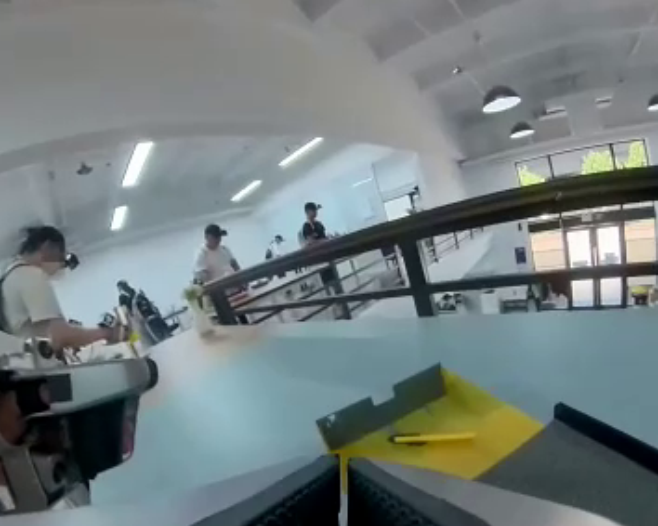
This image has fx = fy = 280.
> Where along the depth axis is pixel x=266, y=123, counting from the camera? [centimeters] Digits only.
253.4
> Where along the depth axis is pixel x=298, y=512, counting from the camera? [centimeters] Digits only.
6.6
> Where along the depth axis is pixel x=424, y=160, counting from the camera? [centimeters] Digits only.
479.7
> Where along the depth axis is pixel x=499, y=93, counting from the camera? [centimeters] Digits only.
302.7
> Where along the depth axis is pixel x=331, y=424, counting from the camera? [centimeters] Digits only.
30.8
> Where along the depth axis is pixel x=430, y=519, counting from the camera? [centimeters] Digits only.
5.0
